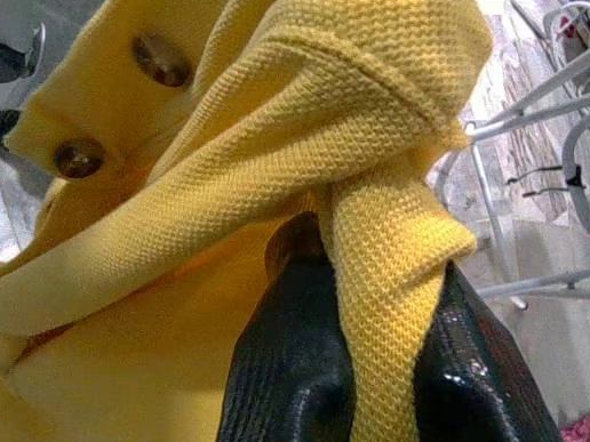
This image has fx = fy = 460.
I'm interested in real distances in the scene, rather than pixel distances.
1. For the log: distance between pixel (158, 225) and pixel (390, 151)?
4.4 centimeters
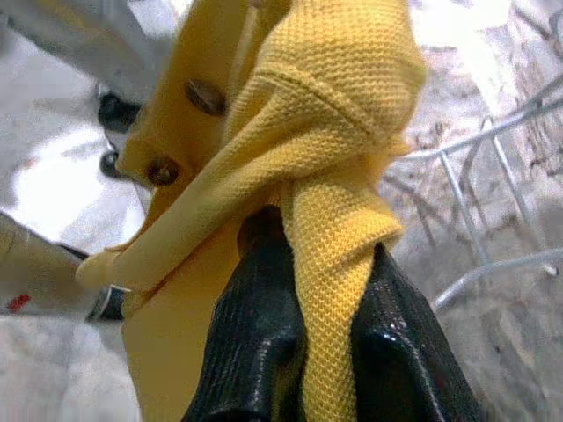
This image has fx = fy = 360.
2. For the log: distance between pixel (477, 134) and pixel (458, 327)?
51.2 centimeters
